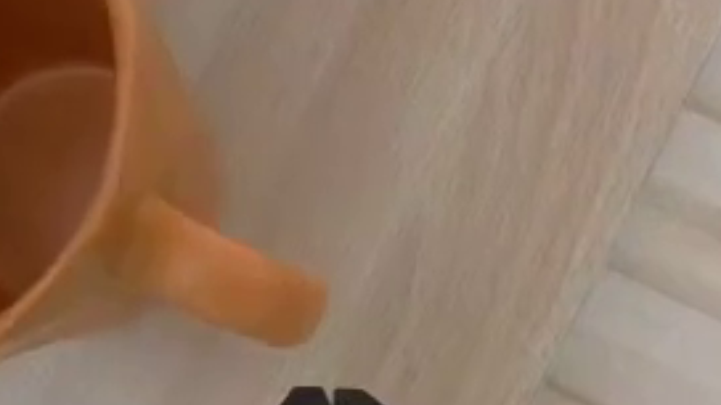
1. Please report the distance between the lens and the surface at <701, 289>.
Approximately 25.2 centimetres.
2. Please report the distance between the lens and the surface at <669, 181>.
Approximately 25.6 centimetres.
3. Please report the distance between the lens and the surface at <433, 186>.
Approximately 21.2 centimetres.
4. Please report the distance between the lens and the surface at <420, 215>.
Approximately 21.1 centimetres.
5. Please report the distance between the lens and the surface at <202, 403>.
Approximately 20.6 centimetres.
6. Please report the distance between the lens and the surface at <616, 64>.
Approximately 21.6 centimetres.
